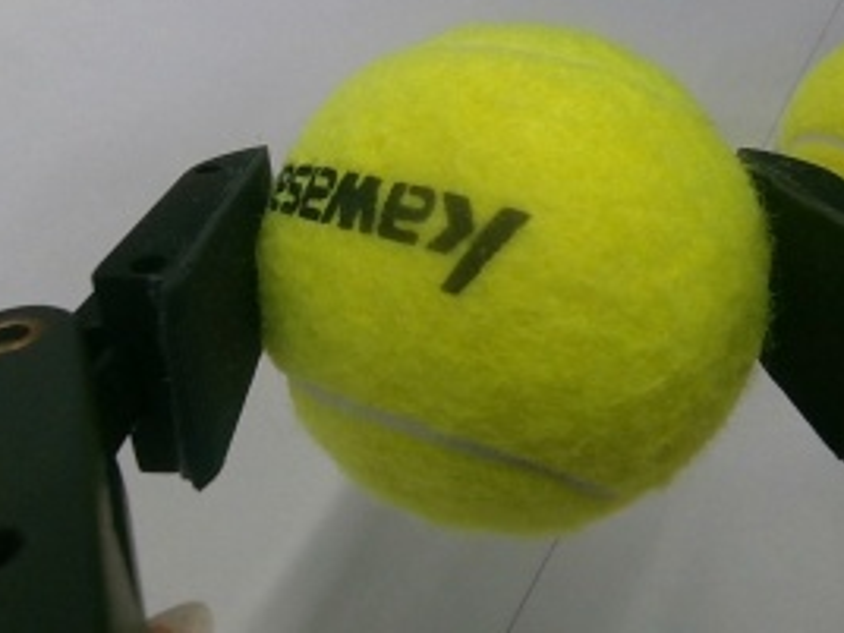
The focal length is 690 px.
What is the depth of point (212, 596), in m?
0.15
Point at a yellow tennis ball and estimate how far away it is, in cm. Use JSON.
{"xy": [514, 269], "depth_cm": 7.5}
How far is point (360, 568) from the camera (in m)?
0.16
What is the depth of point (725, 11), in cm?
28.0
